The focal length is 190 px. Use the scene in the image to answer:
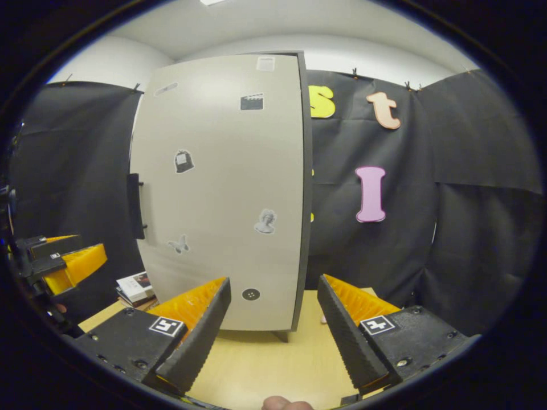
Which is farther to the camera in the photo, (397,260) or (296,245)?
(397,260)

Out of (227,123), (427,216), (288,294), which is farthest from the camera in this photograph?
(427,216)

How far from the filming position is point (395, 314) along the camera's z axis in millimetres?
67

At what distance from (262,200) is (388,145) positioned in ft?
2.387

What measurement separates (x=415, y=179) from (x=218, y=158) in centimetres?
81.5

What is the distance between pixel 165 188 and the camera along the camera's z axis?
238 millimetres

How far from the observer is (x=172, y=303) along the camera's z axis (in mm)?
93

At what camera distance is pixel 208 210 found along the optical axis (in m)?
0.243

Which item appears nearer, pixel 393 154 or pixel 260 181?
pixel 260 181

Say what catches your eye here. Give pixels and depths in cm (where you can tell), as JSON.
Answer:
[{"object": "handle", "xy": [133, 205]}, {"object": "door", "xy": [223, 188], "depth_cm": 23.9}]

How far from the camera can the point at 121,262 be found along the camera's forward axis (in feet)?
2.593

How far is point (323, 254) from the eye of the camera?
714mm

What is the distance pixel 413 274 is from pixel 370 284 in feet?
0.801

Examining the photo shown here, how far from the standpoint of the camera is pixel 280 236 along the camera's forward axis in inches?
9.84

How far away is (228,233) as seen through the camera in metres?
0.248

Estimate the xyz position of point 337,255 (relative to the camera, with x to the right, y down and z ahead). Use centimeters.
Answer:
(26.8, 23.7, 70.5)

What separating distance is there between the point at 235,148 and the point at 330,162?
1.884ft

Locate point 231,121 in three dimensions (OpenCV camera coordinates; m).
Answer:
(-0.058, -0.132, 0.226)
